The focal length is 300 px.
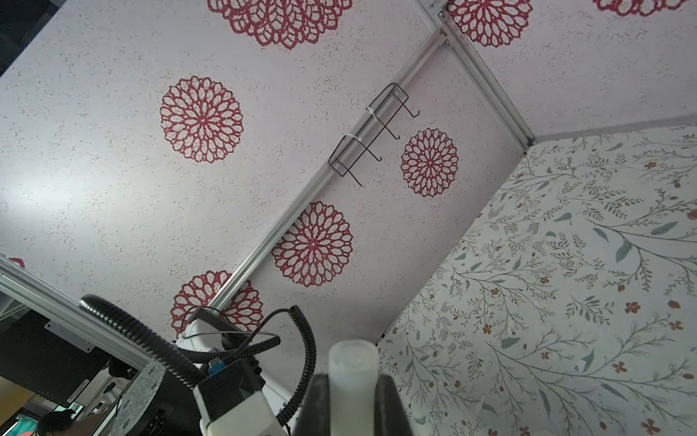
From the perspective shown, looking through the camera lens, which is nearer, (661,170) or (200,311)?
(661,170)

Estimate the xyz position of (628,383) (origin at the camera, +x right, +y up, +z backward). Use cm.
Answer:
(33.0, -18.2, -33.6)

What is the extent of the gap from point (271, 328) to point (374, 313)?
11.00 inches

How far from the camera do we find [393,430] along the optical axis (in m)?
0.068

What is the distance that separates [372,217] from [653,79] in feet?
1.937

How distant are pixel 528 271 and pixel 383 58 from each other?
557mm

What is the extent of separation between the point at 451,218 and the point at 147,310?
80.0 centimetres

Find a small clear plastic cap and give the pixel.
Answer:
[352, 406]

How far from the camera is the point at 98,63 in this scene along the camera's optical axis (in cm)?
60.5

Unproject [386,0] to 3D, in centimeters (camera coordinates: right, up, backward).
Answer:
(9.2, 49.0, -71.7)

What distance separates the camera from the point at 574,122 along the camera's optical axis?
27.33 inches

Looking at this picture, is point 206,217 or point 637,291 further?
point 206,217

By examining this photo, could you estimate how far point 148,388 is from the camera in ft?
0.744

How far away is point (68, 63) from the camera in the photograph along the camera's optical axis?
594 mm

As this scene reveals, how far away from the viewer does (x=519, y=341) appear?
468mm

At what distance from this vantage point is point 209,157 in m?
0.672

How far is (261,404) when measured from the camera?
0.523ft

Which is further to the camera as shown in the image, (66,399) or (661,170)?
(66,399)
